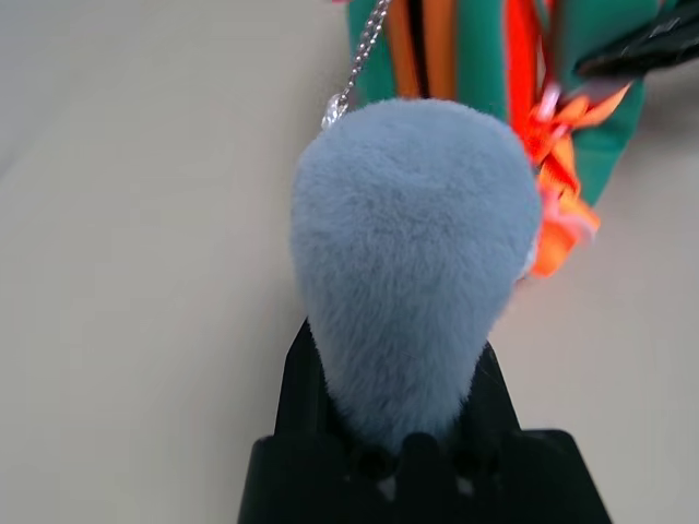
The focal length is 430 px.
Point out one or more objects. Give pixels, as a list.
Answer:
- thin metal chain (362, 60)

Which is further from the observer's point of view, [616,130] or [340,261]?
[616,130]

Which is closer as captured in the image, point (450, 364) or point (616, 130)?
point (450, 364)

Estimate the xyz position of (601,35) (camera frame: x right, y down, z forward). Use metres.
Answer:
(0.111, -0.102, 0.191)

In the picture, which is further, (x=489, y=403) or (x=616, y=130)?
(x=616, y=130)

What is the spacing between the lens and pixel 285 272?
0.906 ft

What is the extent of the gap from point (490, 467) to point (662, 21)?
0.214m

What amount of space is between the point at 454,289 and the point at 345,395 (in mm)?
29

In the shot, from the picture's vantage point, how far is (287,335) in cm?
25.7

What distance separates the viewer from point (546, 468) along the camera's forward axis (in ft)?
0.201

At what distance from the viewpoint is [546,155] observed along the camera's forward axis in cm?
21.8

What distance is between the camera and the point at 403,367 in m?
0.078

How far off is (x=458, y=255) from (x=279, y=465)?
4.4 cm

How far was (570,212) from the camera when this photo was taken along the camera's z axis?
0.205m

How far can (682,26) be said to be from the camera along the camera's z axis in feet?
0.612

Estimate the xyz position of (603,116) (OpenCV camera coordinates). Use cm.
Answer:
(13.0, -7.6, 22.0)

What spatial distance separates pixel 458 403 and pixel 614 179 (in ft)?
0.944

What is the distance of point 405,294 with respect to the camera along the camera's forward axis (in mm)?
76
